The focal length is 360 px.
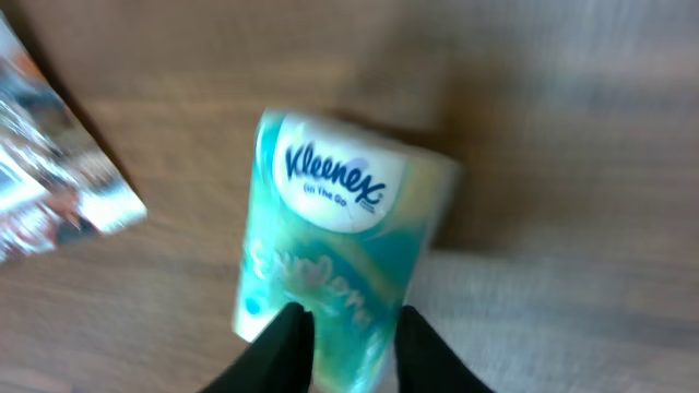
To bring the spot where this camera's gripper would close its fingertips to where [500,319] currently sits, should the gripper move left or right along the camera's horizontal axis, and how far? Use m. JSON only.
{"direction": "right", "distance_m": 0.049}

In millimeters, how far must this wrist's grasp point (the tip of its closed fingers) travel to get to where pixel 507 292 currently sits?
53

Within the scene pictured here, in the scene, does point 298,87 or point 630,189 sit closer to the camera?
point 630,189

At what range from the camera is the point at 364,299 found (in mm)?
92

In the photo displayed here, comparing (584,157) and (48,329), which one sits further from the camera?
(48,329)

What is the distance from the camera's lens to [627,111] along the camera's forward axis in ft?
0.291

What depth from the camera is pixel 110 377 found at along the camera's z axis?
19.4cm

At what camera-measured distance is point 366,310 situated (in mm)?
93

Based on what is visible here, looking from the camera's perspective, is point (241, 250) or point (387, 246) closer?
point (387, 246)

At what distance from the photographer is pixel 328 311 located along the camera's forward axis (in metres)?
0.094

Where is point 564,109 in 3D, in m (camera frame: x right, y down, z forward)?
(0.056, -0.023, 0.093)

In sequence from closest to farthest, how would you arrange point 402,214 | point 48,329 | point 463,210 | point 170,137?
point 402,214
point 463,210
point 170,137
point 48,329

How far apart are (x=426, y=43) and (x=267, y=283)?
3.20 inches

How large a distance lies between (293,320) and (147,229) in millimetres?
105

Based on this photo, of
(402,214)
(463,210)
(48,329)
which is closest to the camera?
(402,214)

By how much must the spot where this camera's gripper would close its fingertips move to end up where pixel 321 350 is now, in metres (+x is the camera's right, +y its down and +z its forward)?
(-0.007, 0.009, 0.003)

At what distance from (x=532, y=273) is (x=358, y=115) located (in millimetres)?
72

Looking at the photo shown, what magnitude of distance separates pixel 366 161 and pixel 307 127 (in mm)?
18

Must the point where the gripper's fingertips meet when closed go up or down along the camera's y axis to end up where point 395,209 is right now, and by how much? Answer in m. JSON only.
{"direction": "up", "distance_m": 0.031}

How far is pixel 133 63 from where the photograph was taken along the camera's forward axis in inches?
5.26

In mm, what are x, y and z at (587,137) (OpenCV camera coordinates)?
(62, -16, 93)

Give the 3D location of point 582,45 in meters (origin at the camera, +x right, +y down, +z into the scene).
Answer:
(0.058, -0.038, 0.088)

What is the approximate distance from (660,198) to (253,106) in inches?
4.80

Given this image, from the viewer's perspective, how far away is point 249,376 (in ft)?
0.192

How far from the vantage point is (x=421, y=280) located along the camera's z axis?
0.391 feet

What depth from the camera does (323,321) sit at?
95mm

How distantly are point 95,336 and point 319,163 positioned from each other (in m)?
0.184
